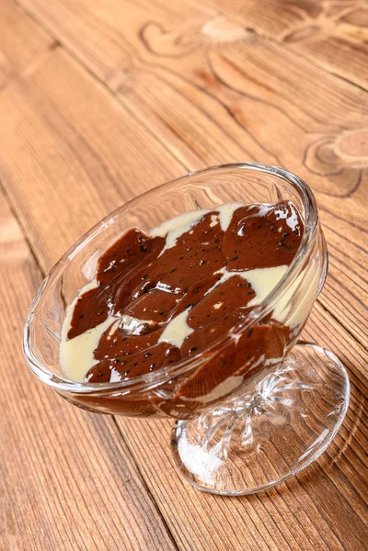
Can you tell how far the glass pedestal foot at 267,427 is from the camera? 39.6 centimetres.
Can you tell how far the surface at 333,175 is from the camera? 47.3 centimetres.
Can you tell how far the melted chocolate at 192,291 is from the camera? 37.6 centimetres.
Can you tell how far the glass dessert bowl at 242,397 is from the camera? 39.3 centimetres.
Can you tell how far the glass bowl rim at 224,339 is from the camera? 33.8 centimetres.
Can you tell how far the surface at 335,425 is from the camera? 38.3 centimetres.
